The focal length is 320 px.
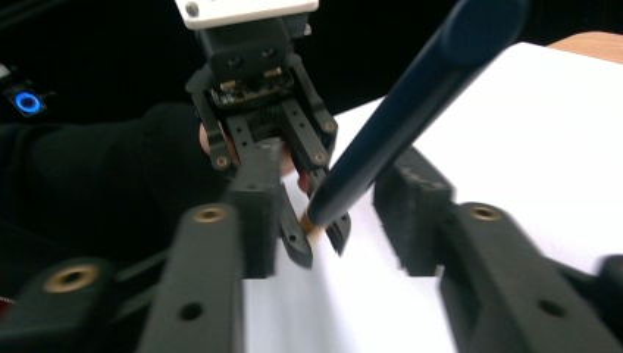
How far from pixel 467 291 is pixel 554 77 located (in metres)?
0.454

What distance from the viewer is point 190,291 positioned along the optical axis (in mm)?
53

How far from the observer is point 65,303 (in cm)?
5.4

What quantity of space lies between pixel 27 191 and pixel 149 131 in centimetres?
15.0

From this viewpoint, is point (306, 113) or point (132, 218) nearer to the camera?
point (306, 113)

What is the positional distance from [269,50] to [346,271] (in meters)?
0.188

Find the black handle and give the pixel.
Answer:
[412,111]

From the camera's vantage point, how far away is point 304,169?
0.611 ft

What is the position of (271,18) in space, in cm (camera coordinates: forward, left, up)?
(17.6, 2.2, 8.7)

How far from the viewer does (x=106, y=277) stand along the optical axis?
6.1 cm

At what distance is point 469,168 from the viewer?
32.2 cm

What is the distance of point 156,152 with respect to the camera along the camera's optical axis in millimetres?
283

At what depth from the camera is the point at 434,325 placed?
218mm

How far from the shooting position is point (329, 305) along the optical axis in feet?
0.844

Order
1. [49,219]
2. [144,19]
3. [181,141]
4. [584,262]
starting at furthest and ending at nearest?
[144,19] > [49,219] > [181,141] > [584,262]

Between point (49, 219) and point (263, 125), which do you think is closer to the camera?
point (263, 125)

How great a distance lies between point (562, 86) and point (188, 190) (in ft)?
1.429

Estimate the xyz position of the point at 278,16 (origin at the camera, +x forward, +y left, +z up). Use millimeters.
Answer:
(178, 18, 89)
